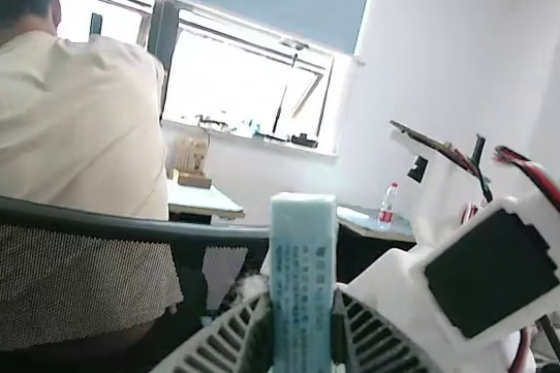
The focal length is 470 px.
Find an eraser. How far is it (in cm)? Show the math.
Location: (304, 273)
Edges: (273, 315), (329, 316)
Apparent span = √((329 − 273)² + (316 − 315)²) = 56 px
Actual span ≈ 1.6 cm
Depth = focal length × actual span ÷ apparent span = 470 × 1.6 ÷ 56 = 13.4 cm
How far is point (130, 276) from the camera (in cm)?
60.7
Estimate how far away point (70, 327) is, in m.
0.61
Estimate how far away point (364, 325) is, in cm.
11.2
